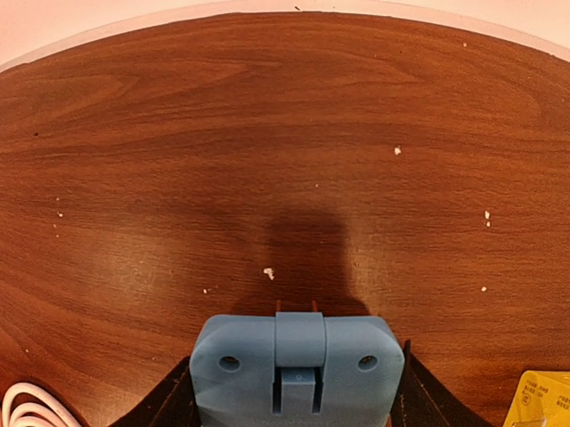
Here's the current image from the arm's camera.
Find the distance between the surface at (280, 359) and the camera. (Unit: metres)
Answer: approximately 0.078m
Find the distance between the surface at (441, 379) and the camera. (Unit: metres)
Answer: approximately 0.119m
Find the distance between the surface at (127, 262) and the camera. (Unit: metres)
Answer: approximately 0.143m
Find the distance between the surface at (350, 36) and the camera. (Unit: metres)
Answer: approximately 0.160m
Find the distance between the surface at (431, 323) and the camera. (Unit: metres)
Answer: approximately 0.126m
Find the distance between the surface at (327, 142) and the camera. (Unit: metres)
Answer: approximately 0.147m
